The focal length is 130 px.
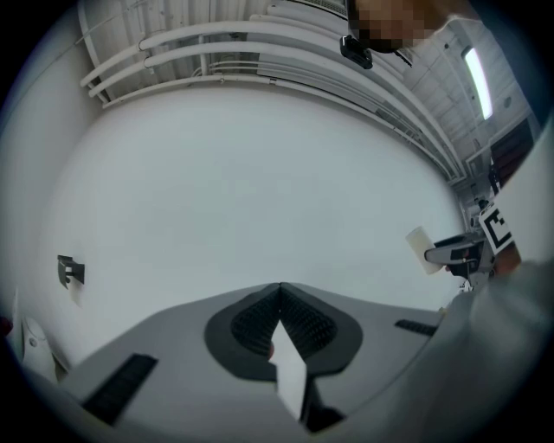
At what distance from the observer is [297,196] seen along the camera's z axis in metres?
0.501

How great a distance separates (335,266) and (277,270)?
21.9 cm

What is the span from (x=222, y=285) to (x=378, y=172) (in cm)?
102.5

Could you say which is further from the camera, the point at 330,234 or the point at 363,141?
the point at 363,141

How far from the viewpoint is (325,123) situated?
73.8 centimetres

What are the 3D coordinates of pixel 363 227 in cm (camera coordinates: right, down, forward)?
(39.2, 3.7, 52.4)

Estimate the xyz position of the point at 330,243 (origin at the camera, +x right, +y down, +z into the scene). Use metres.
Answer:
(0.200, 0.090, 0.468)

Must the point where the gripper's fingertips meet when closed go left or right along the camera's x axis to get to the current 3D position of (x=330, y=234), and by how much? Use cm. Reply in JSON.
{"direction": "right", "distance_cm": 19.6}

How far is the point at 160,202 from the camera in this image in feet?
1.267

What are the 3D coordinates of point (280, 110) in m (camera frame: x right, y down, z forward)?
(0.023, -0.703, 0.689)

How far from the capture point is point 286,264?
1.362 ft

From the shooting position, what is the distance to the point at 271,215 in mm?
457

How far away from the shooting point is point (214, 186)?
44.7cm

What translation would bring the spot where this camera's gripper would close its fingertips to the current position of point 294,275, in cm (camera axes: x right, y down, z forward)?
(5.0, 13.2, 29.8)

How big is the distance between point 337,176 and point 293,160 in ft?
0.741

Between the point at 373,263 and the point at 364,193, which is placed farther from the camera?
the point at 364,193

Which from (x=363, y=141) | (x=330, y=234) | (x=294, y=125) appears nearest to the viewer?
(x=330, y=234)

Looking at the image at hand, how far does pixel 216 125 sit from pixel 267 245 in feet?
2.118

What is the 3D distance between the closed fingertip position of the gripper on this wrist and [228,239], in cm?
33.6

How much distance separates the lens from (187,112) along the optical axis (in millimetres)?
551

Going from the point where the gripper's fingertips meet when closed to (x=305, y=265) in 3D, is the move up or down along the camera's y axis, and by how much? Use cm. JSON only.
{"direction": "down", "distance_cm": 10.2}

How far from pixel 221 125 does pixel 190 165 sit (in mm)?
296

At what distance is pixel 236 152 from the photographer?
0.514 m

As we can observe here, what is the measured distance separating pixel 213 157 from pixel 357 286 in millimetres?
792

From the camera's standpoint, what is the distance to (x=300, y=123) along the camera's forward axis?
2.218 ft

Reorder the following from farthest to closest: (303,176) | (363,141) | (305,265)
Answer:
(363,141), (303,176), (305,265)
